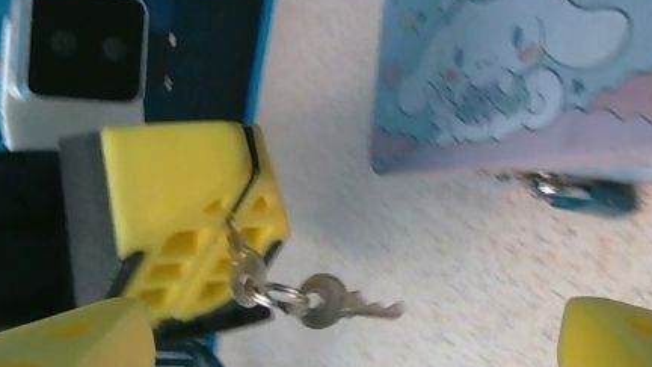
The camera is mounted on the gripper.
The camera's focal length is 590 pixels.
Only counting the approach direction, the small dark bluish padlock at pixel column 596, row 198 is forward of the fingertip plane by 4.9 inches.
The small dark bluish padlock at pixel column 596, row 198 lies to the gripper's right.
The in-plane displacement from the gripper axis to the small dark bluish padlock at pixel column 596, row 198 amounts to 3.8 inches right and 2.5 inches down.
